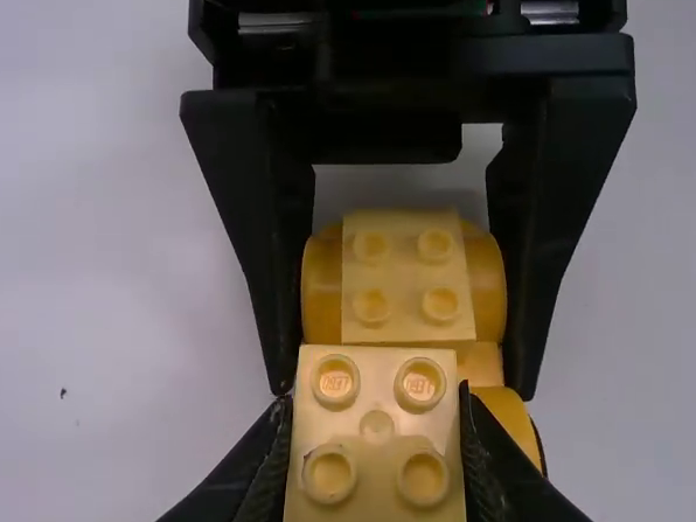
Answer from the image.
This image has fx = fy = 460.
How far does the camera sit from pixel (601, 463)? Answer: 0.125 m
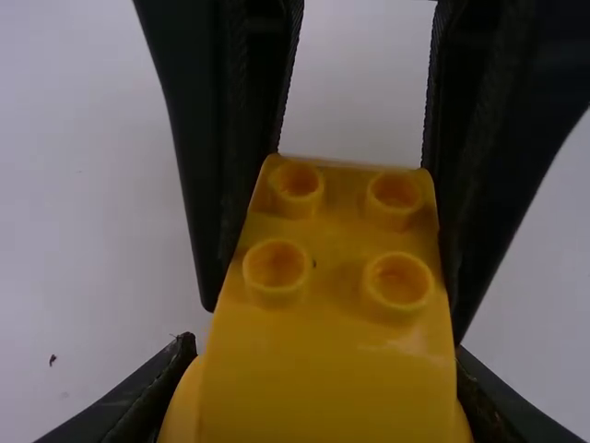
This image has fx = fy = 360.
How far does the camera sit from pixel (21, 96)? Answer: 0.184 m
